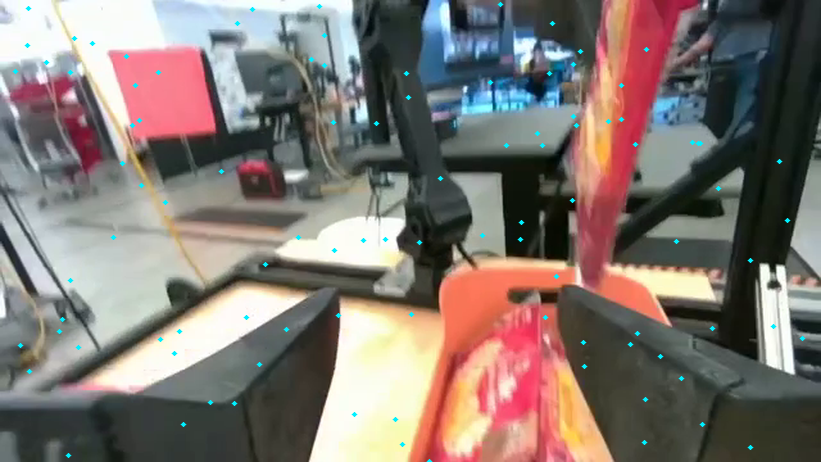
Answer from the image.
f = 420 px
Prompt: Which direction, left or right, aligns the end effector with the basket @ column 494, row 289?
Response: Right.

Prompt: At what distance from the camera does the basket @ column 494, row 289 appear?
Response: Roughly 40.7 cm.

